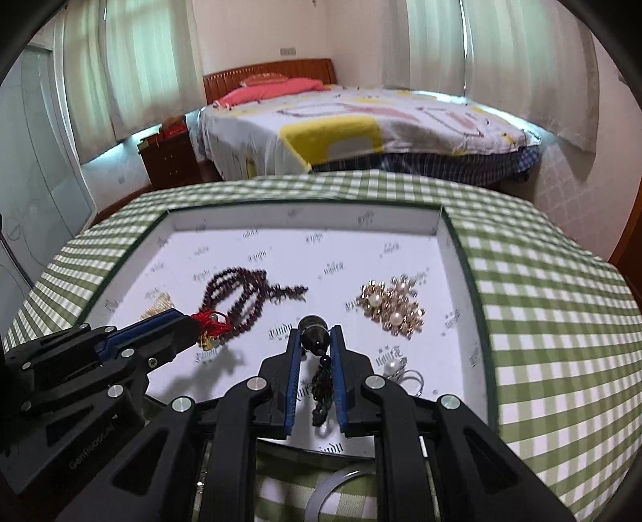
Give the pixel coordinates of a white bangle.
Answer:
(332,487)

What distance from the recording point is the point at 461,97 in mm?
1043

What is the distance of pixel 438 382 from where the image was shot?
0.427 feet

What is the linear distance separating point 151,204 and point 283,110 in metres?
0.468

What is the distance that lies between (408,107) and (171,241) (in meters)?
0.837

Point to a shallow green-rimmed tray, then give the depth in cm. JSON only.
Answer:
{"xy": [334, 268], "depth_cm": 21.1}

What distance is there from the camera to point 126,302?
20.8 centimetres

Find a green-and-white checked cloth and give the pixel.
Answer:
(562, 321)

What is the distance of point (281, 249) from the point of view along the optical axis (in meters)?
0.236

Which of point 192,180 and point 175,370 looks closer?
point 175,370

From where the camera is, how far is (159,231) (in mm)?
264

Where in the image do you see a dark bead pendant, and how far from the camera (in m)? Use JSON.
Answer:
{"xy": [314, 341], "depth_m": 0.125}

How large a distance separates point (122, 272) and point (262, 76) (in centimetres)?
216.1

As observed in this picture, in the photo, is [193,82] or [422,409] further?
[193,82]

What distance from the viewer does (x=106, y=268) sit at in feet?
0.858

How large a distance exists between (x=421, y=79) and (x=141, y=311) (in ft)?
6.328

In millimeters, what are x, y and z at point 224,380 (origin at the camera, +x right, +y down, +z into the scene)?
(-60, 70, 147)

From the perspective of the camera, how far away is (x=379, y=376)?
80mm

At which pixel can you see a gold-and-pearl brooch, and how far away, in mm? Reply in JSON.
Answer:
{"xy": [393, 306], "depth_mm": 162}

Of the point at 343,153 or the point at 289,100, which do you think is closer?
the point at 343,153

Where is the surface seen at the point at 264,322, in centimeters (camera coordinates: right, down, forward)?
(-3.7, 3.5, 17.9)

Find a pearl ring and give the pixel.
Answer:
(402,371)

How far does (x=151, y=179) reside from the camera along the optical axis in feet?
5.343
